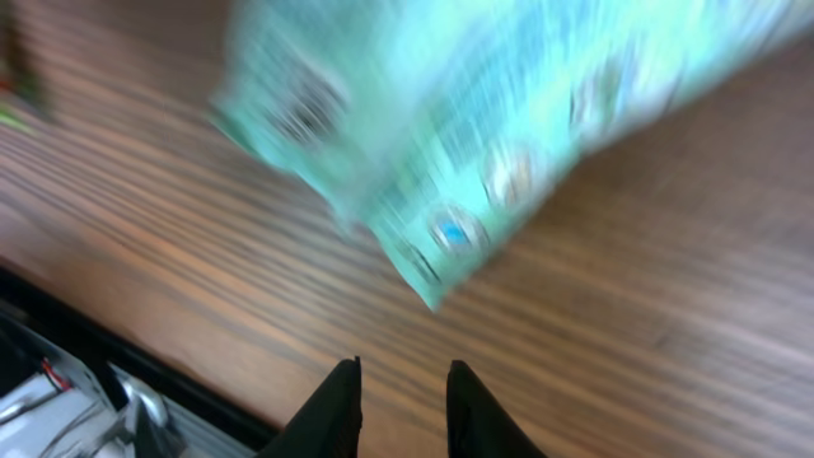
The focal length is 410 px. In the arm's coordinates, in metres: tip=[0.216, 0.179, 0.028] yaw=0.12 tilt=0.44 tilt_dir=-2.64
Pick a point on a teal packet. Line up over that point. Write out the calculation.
Teal packet: at (430, 106)
Where the gripper would land: (458, 272)
Gap right in the picture ~ -0.011 m
Gap up in the picture ~ 0.050 m
Picture right, in the arm's axes = (cos(yaw), sin(yaw)) = (cos(0.12), sin(0.12)) = (0.993, 0.120)
Picture up, in the arm's axes = (-sin(yaw), cos(yaw)) = (-0.120, 0.993)
Move = gap right * picture right + gap up * picture up = -0.011 * (0.993, 0.120) + 0.050 * (-0.120, 0.993) = (-0.017, 0.048) m
New position = tip + move = (0.216, 0.179) + (-0.017, 0.048) = (0.199, 0.227) m
Distance to move = sqrt((-0.017)**2 + 0.048**2) = 0.051 m
Lined up before moving (within 0.02 m)? 0.051 >= 0.02, so no
